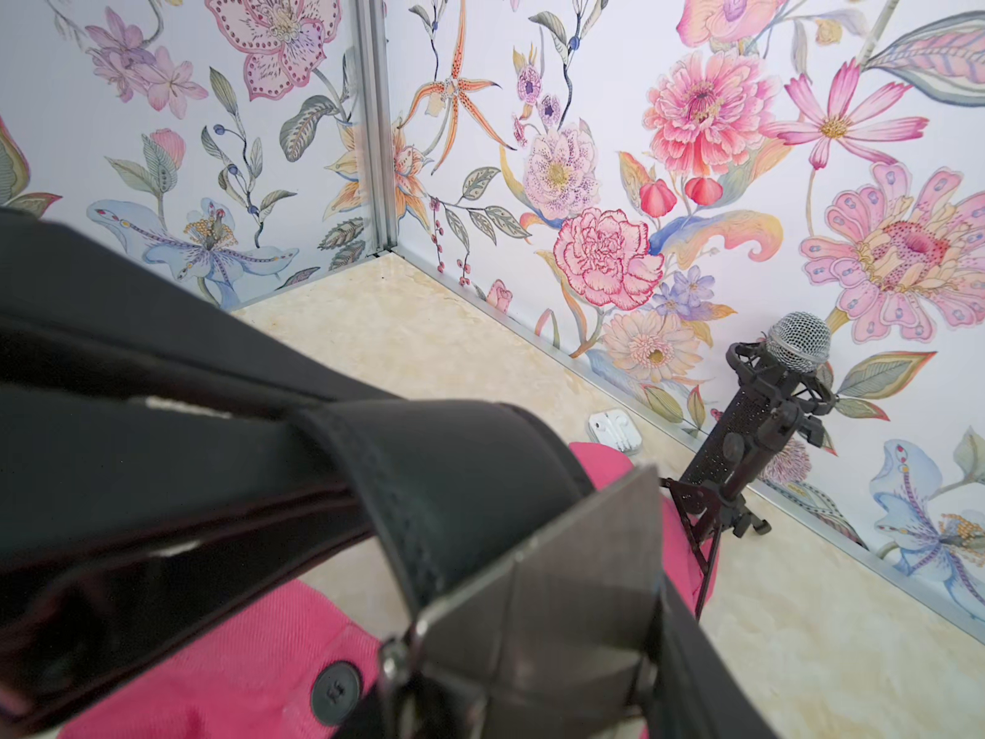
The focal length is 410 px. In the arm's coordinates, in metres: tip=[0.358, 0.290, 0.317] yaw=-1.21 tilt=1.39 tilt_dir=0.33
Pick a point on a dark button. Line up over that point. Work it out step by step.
Dark button: pixel (336, 694)
Spot straight below the gripper: (553, 590)
Error right in the picture ≈ -0.103 m
Error up in the picture ≈ 0.047 m (measured in the arm's xy plane; from this camera angle, the point appears below the landing spot)
Picture right, in the arm's axes = (cos(yaw), sin(yaw)) = (cos(-1.21), sin(-1.21)) = (0.353, -0.936)
Picture up, in the arm's axes = (-sin(yaw), cos(yaw)) = (0.936, 0.353)
Move = error right × picture right + error up × picture up = -0.103 × (0.353, -0.936) + 0.047 × (0.936, 0.353) = (0.008, 0.113) m
New position = tip + move = (0.358, 0.290) + (0.008, 0.113) = (0.366, 0.403) m
Length of the move = √(0.008² + 0.113²) = 0.113 m
Lined up to begin with (within 0.02 m)? 0.113 ≥ 0.02, so no
